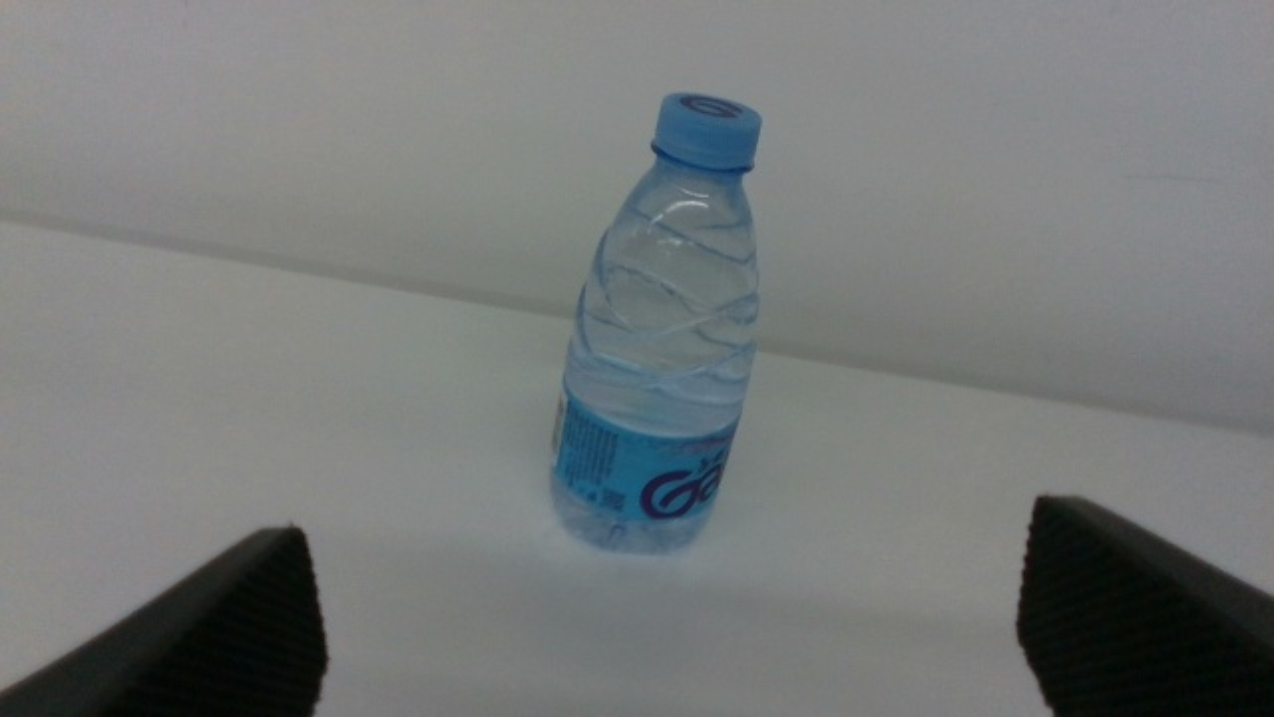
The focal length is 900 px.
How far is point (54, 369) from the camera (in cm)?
38.4
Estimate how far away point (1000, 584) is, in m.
0.374
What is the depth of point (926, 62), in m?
0.472
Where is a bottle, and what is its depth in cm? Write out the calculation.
Pixel: (661, 349)
Endpoints: (618, 551), (714, 99)
Span in the image = √((714 - 618)² + (551 - 99)²) = 462 px
Real span ≈ 16.0 cm
Depth = focal length · real span / span in the image = 900 · 16.0 / 462 = 31.2 cm
